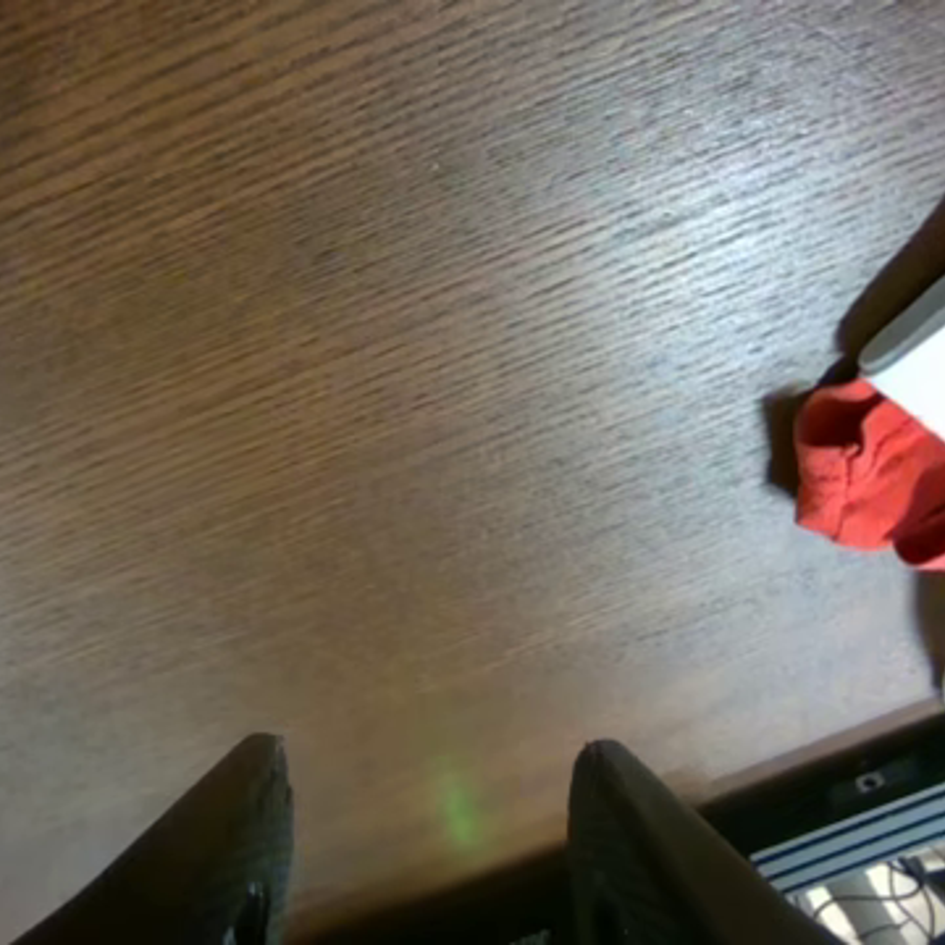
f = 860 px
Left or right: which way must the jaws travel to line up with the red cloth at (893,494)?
right

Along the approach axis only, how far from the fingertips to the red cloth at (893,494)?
4.1 in

